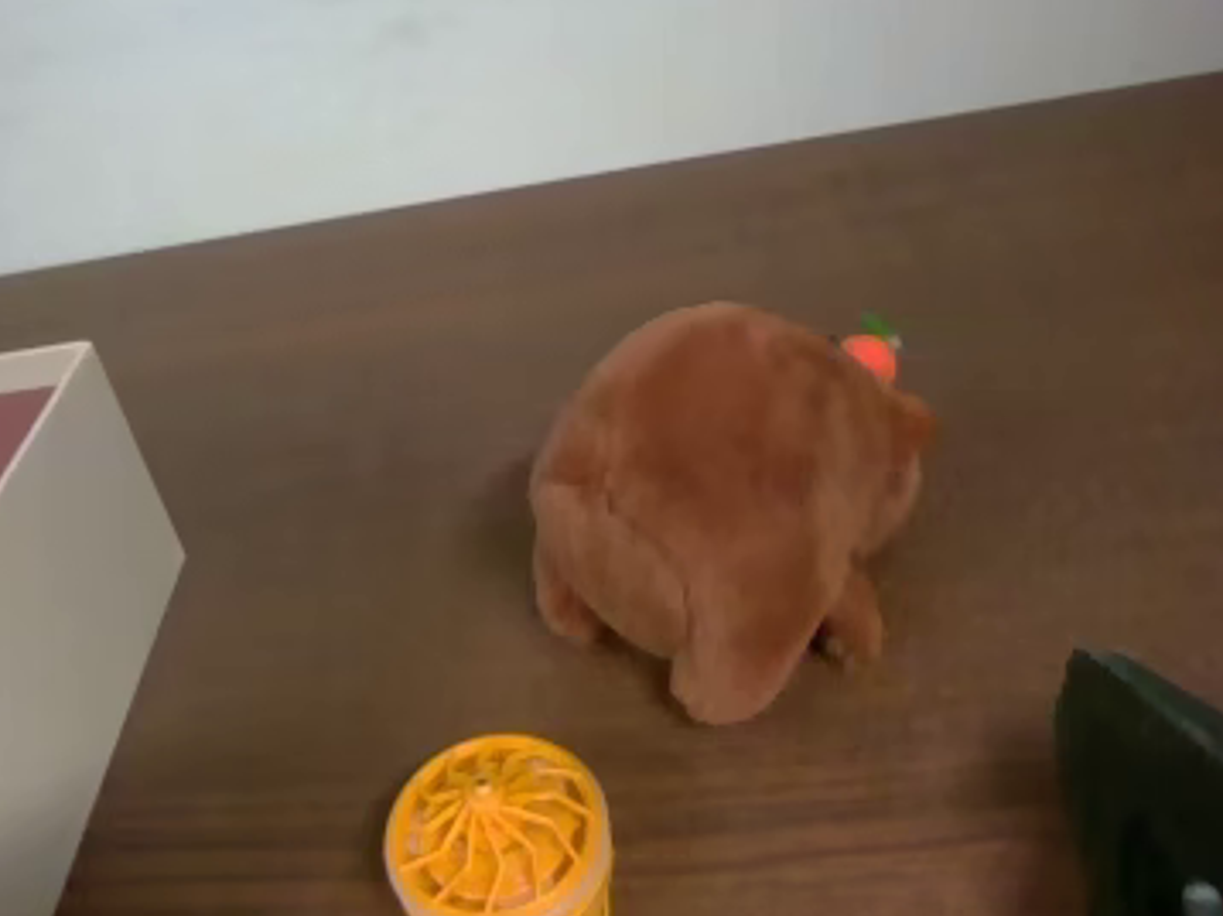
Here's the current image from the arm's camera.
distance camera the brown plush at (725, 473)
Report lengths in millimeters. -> roughly 276 mm
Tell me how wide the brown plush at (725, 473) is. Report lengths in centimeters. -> roughly 9.9 cm
